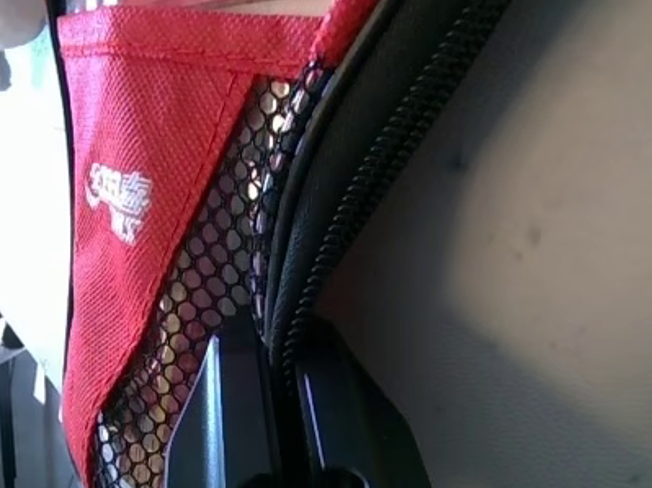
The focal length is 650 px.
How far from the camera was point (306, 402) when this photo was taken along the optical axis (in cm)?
9.7

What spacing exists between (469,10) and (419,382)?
0.226 feet

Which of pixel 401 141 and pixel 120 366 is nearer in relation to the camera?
pixel 401 141

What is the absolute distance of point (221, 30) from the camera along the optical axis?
14.0 centimetres

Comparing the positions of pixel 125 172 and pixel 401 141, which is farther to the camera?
pixel 125 172

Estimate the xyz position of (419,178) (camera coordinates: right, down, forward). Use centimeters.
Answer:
(1.7, -1.2, 12.4)

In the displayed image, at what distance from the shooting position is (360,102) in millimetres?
100

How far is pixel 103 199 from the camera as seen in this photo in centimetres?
15.7

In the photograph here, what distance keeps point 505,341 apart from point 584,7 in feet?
0.183

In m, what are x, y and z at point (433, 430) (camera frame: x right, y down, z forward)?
(0.021, 0.037, 0.127)

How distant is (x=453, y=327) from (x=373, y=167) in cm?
3.8

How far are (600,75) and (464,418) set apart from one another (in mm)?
64

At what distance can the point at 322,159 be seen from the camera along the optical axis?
0.102 m

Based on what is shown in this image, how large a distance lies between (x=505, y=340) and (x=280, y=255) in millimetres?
43

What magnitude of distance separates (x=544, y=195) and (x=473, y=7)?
0.032 metres

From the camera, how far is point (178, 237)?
0.467 ft

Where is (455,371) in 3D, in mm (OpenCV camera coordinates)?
(24, 24, 123)

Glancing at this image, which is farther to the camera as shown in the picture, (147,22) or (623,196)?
(147,22)

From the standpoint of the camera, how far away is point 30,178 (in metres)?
0.262

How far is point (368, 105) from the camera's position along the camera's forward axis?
0.327 feet

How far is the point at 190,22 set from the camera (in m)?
0.144
